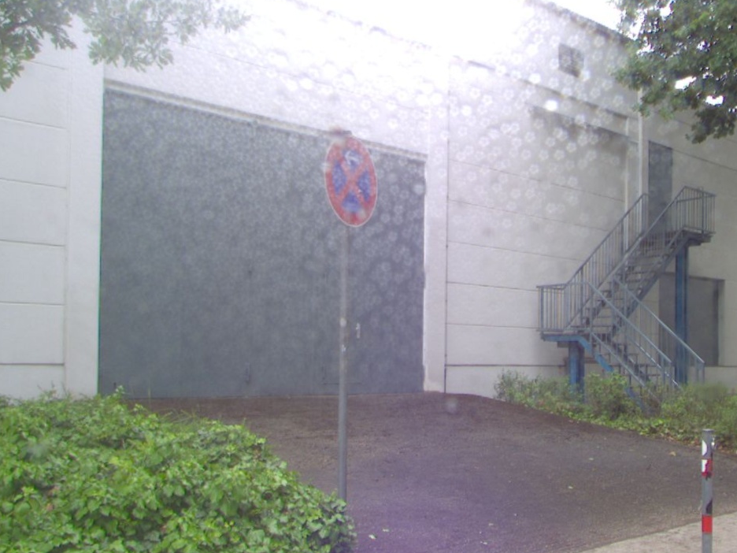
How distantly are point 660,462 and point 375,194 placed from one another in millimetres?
5560

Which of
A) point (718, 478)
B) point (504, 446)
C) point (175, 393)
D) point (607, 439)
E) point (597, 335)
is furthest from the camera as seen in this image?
point (597, 335)

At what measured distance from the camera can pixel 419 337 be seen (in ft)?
46.4

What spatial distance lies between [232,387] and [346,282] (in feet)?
8.69

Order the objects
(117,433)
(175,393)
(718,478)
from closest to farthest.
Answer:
(117,433)
(718,478)
(175,393)

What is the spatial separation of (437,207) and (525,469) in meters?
7.12

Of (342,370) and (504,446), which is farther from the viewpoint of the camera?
(342,370)

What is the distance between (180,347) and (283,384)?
1.78 meters

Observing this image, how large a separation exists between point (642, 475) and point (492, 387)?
6.87m

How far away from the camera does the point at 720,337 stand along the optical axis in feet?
66.7

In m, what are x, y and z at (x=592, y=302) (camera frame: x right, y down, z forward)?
(5.06, 0.55, 17.12)

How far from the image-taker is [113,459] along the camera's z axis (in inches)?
203

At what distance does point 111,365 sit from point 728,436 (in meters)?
8.43

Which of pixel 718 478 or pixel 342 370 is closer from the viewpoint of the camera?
pixel 718 478

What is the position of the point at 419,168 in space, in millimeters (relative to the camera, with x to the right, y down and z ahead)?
(962, -1916, 14467)

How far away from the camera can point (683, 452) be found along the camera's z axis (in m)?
9.62

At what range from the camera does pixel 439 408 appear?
11.8 m

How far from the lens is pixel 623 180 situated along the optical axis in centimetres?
1809

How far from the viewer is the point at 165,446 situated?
5763 mm

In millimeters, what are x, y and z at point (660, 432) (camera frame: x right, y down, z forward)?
(4224, 2153, 10765)

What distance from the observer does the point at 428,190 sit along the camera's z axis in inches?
571

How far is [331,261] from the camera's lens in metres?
13.1

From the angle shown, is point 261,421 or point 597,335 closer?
point 261,421
